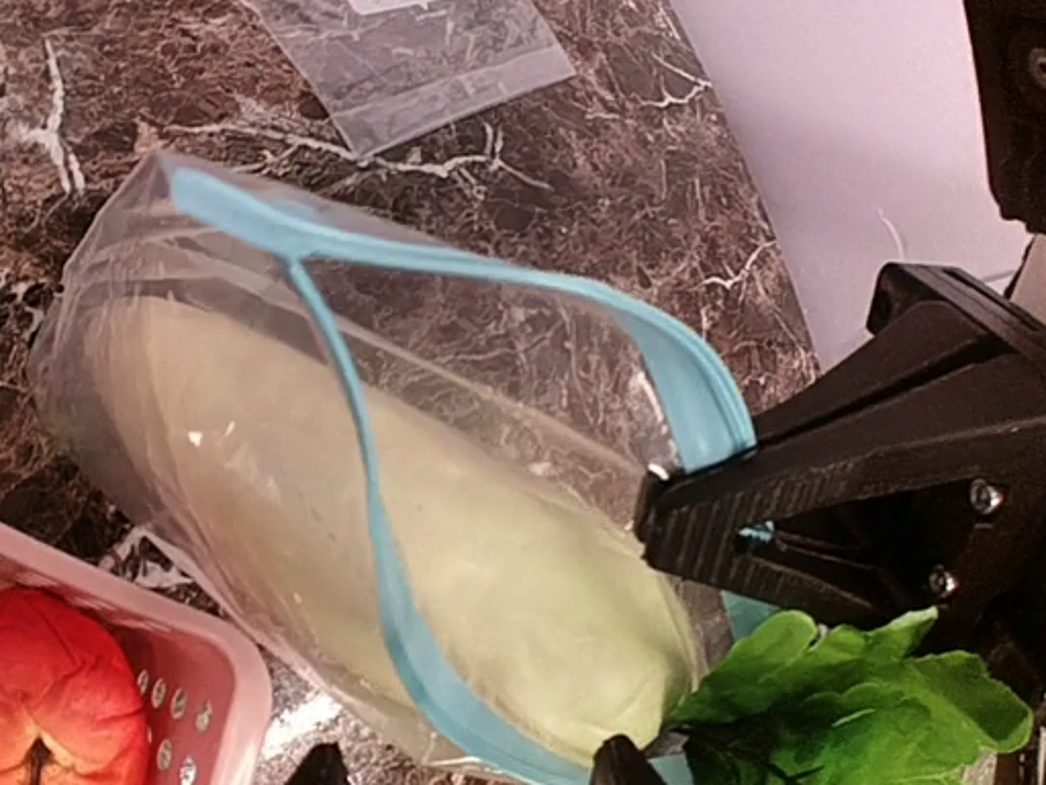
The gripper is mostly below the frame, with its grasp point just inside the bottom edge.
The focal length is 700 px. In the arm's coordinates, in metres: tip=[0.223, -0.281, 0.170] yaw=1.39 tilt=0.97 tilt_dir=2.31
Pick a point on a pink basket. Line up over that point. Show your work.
Pink basket: at (203, 677)
Going straight down, the gripper lands at: (258, 708)
Error right in the picture ≈ -0.008 m
Error up in the picture ≈ 0.006 m
Picture right, in the arm's axes = (cos(yaw), sin(yaw)) = (cos(1.39), sin(1.39)) = (0.180, 0.984)
Picture up, in the arm's axes = (-sin(yaw), cos(yaw)) = (-0.984, 0.180)
Move = error right × picture right + error up × picture up = -0.008 × (0.180, 0.984) + 0.006 × (-0.984, 0.180) = (-0.007, -0.007) m
Target = tip + move = (0.223, -0.281) + (-0.007, -0.007) = (0.216, -0.288) m
Length of the move = √((-0.007)² + (-0.007)²) = 0.010 m
Lined up before the move (within 0.02 m)? 0.010 < 0.02, so yes
